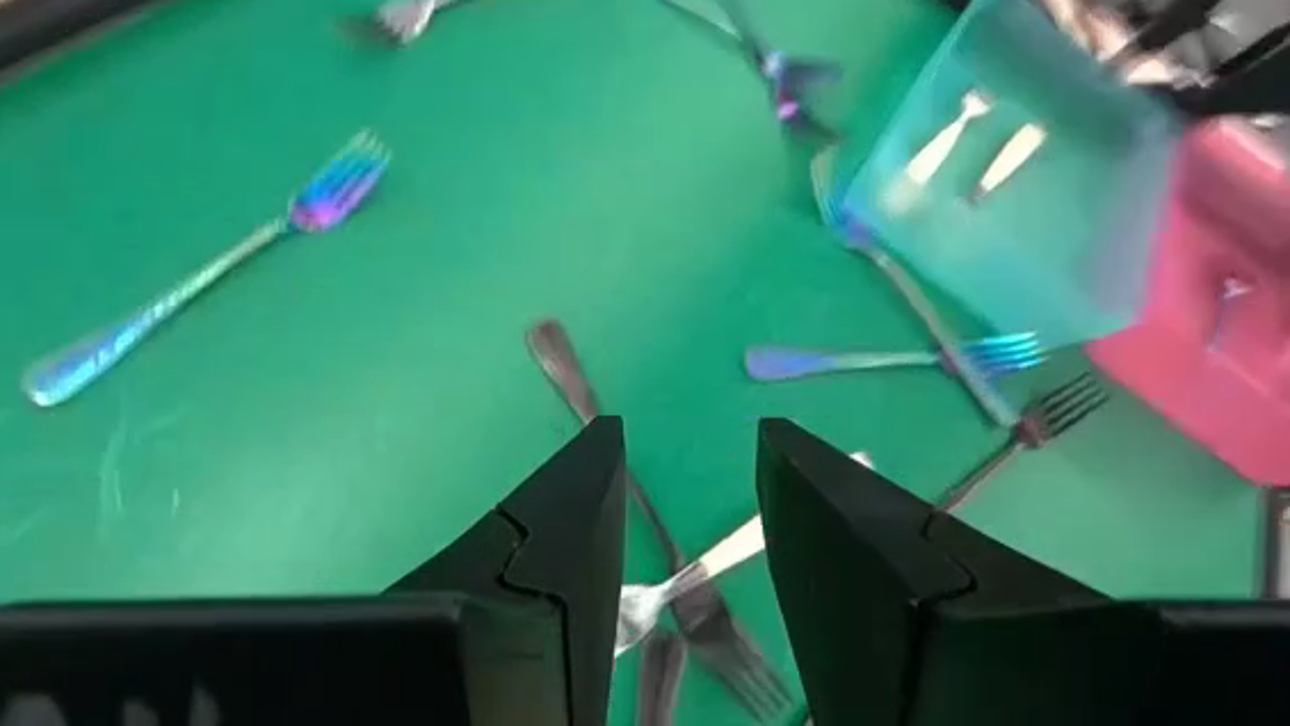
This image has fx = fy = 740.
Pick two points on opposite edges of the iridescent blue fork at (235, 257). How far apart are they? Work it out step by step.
Actual size ≈ 18.8 cm
Endpoints: (34, 400), (387, 151)
Size in pixels = sqrt((387 - 34)^2 + (400 - 151)^2) = 432 px
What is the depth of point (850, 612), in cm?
7.3
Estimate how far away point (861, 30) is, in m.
0.583
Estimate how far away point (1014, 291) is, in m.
0.455
